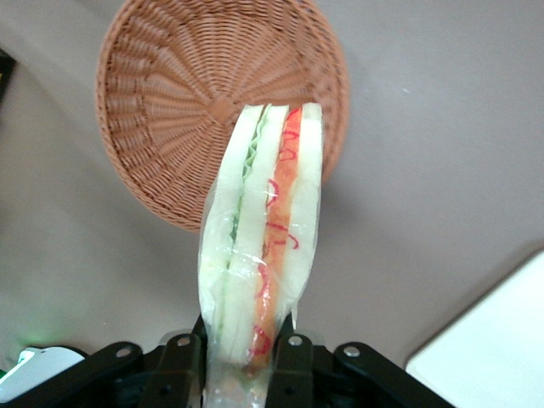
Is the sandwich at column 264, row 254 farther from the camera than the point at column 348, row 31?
No
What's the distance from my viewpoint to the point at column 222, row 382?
11.7 centimetres
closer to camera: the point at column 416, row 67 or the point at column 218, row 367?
The point at column 218, row 367
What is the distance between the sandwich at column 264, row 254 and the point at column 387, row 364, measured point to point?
6.0 centimetres
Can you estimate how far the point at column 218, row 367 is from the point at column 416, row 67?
37.0 centimetres
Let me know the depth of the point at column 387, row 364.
10.2 centimetres
